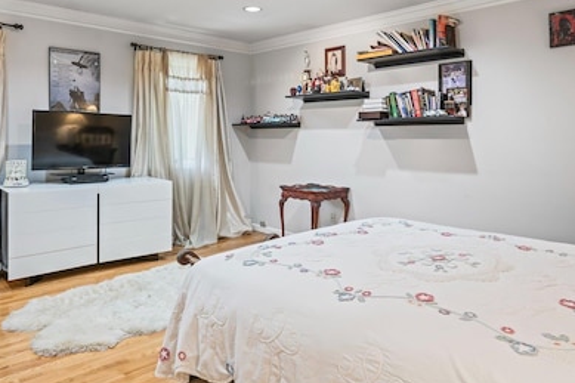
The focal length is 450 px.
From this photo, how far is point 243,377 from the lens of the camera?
67.2 inches

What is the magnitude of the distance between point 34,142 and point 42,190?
1.55 feet

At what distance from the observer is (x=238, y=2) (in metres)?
3.82

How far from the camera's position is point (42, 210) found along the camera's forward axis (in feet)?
12.5

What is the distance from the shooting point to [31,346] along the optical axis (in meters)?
2.76

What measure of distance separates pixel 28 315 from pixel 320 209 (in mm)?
2788

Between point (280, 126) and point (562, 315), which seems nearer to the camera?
point (562, 315)

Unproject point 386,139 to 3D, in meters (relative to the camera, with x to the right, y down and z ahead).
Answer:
(0.97, -0.52, 4.31)

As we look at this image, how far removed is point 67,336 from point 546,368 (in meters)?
2.65

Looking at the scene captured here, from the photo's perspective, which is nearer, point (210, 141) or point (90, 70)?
point (90, 70)

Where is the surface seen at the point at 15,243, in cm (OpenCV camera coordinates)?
(-219, 40, 371)

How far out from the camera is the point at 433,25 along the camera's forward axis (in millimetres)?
3665

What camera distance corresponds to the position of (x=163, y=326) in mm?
3030

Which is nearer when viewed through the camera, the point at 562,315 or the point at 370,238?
the point at 562,315

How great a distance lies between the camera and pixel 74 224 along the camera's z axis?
3999 mm

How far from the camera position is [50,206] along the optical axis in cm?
386

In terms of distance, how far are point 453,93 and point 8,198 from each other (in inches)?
149

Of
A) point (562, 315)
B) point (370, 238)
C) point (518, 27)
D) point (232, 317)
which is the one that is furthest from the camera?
point (518, 27)

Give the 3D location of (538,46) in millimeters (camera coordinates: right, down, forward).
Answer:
(1924, -1113, 3289)

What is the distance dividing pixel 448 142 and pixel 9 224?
3.72 metres

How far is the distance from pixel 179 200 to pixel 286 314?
145 inches

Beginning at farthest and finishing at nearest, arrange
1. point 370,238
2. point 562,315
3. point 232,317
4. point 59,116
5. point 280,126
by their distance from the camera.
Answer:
point 280,126 > point 59,116 > point 370,238 > point 232,317 > point 562,315

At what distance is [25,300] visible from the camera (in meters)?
3.50
